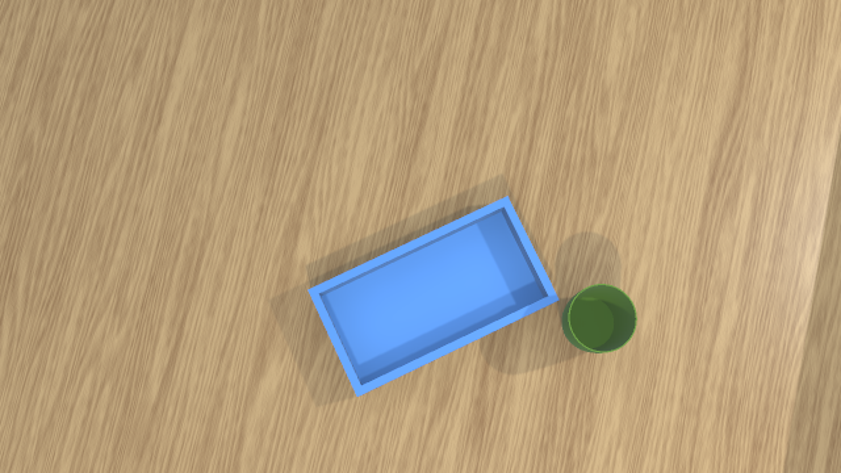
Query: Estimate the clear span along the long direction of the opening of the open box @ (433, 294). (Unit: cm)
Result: 16.7
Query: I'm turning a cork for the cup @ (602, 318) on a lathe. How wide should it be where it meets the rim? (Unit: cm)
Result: 5.1
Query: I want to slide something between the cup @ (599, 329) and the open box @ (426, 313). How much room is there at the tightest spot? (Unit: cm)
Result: 0.7
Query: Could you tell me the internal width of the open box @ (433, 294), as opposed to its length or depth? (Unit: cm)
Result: 8.2
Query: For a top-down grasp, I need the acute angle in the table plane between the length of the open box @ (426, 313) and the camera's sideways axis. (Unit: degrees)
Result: 25
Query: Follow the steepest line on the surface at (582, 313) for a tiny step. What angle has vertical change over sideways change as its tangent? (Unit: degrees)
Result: 0
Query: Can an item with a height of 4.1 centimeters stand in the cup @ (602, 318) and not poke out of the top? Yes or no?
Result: yes
